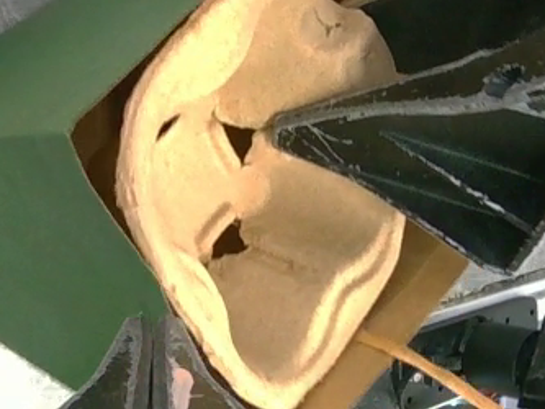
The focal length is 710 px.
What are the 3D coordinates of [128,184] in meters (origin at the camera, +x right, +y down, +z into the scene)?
(-0.031, -0.004, 0.149)

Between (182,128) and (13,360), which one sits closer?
(182,128)

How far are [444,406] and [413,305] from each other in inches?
16.91

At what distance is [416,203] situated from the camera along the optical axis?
21.1 centimetres

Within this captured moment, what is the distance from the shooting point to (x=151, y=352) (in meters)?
0.117

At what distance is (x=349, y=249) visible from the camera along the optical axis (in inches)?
8.76

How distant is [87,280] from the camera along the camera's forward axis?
0.604ft

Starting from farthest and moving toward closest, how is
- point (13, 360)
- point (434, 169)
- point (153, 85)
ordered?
point (13, 360), point (434, 169), point (153, 85)

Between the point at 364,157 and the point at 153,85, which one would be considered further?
the point at 364,157

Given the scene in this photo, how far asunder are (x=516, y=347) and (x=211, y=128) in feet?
1.589

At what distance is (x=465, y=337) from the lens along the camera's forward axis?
0.658 metres

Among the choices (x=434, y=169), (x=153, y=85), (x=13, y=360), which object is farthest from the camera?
(x=13, y=360)

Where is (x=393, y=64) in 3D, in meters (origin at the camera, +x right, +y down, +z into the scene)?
(0.037, -0.044, 0.236)

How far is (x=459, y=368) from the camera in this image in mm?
654

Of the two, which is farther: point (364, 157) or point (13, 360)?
point (13, 360)

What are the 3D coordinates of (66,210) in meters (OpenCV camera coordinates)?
(-0.049, 0.001, 0.163)

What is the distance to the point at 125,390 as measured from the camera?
0.097m

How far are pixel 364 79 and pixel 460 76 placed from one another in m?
0.045

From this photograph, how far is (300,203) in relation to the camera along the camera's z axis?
23.6cm

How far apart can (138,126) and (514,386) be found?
0.541m

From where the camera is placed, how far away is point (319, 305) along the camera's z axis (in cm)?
20.7

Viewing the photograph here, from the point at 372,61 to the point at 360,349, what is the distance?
0.097m

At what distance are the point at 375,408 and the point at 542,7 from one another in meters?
0.453
